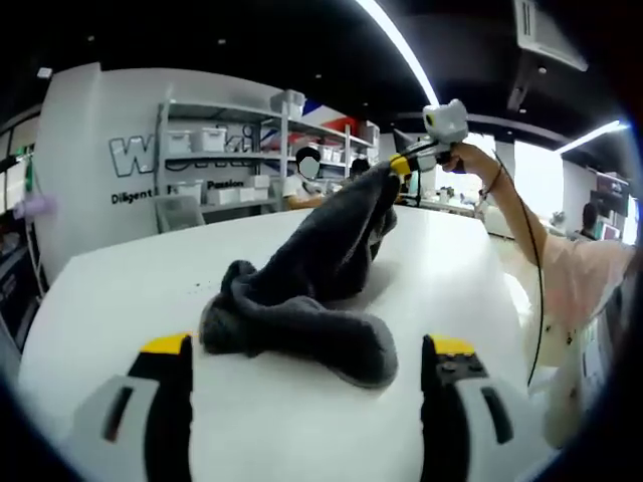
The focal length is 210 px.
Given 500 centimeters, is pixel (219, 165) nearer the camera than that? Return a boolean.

True

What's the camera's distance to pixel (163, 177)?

Around 145 centimeters.

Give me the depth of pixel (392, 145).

Around 533 centimeters.

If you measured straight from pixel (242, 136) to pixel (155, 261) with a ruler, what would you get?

Around 274 centimeters.

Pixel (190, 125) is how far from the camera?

Around 197 centimeters.

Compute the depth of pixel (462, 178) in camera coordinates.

Around 441 centimeters.

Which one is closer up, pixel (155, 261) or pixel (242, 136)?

Pixel (155, 261).

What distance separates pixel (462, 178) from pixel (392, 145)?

Around 221 centimeters.

